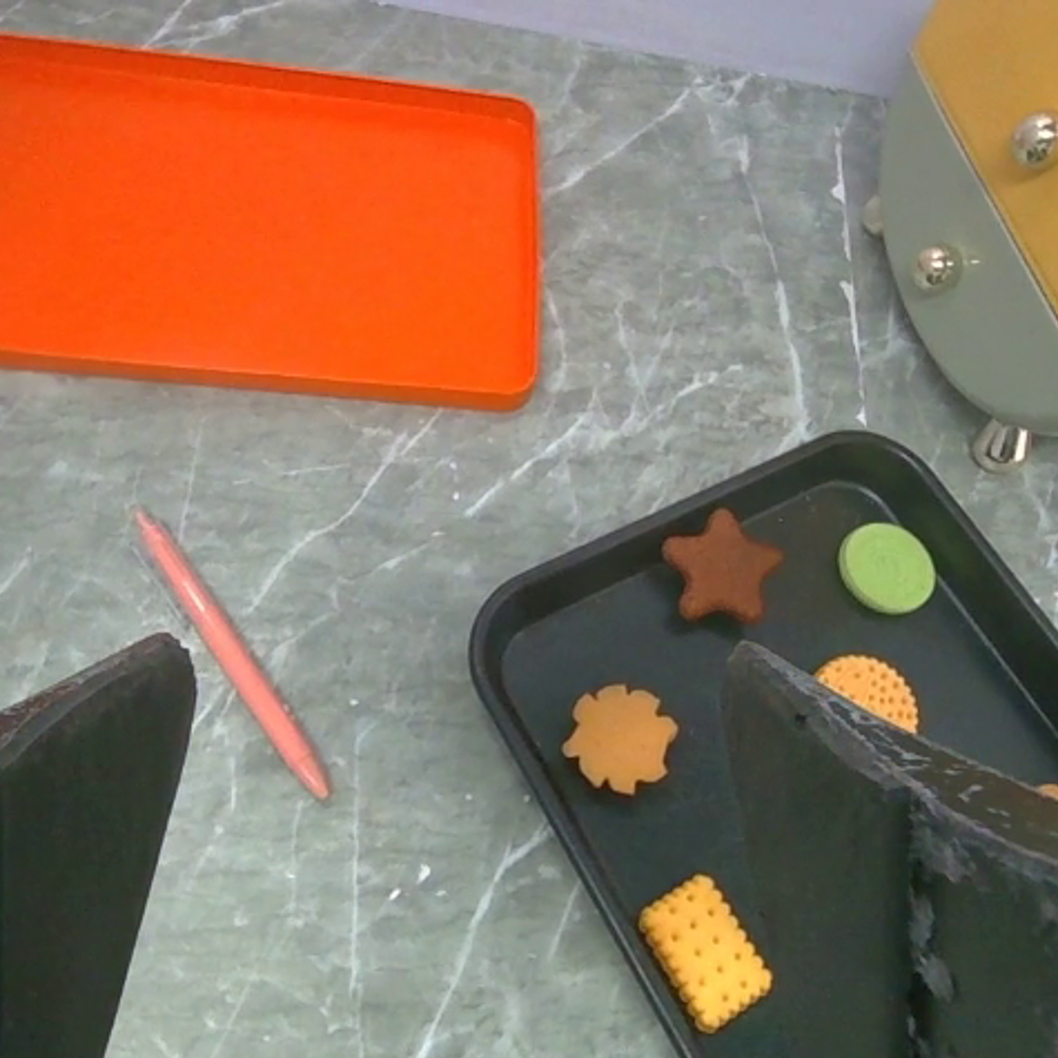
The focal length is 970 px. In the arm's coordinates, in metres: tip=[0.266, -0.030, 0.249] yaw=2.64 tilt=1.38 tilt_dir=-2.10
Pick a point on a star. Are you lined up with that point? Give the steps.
Star: pixel (720, 557)
Where the gripper would land if lowered vertically: (379, 884)
Error right in the picture ≈ 0.138 m
Error up in the picture ≈ 0.135 m
Picture right, in the arm's axes = (cos(yaw), sin(yaw)) = (cos(2.64), sin(2.64)) = (-0.877, 0.481)
Picture up, in the arm's axes = (-sin(yaw), cos(yaw)) = (-0.481, -0.877)
Move = error right · picture right + error up · picture up = 0.138 · (-0.877, 0.481) + 0.135 · (-0.481, -0.877) = (-0.186, -0.052) m
Target = tip + move = (0.266, -0.030) + (-0.186, -0.052) = (0.080, -0.082) m
Distance to move = √((-0.186)² + (-0.052)²) = 0.193 m
Lined up (within 0.02 m)? 0.193 ≥ 0.02, so no
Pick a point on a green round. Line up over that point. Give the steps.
Green round: pixel (885, 562)
Where the gripper would land if lowered vertically: (379, 884)
Error right in the picture ≈ 0.221 m
Error up in the picture ≈ 0.144 m
Picture right, in the arm's axes = (cos(yaw), sin(yaw)) = (cos(2.64), sin(2.64)) = (-0.877, 0.481)
Picture up, in the arm's axes = (-sin(yaw), cos(yaw)) = (-0.481, -0.877)
Move = error right · picture right + error up · picture up = 0.221 · (-0.877, 0.481) + 0.144 · (-0.481, -0.877) = (-0.263, -0.020) m
Target = tip + move = (0.266, -0.030) + (-0.263, -0.020) = (0.003, -0.050) m
Distance to move = √((-0.263)² + (-0.020)²) = 0.264 m
Lined up before the move (within 0.02 m)? 0.264 ≥ 0.02, so no
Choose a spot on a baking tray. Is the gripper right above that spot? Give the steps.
Baking tray: pixel (157, 212)
Where the gripper would land if lowered vertically: (379, 884)
Error right in the picture ≈ -0.132 m
Error up in the picture ≈ 0.315 m
Picture right, in the arm's axes = (cos(yaw), sin(yaw)) = (cos(2.64), sin(2.64)) = (-0.877, 0.481)
Picture up, in the arm's axes = (-sin(yaw), cos(yaw)) = (-0.481, -0.877)
Move = error right · picture right + error up · picture up = -0.132 · (-0.877, 0.481) + 0.315 · (-0.481, -0.877) = (-0.036, -0.340) m
Target = tip + move = (0.266, -0.030) + (-0.036, -0.340) = (0.230, -0.370) m
Distance to move = √((-0.036)² + (-0.340)²) = 0.342 m
Lined up (within 0.02 m)? 0.342 ≥ 0.02, so no
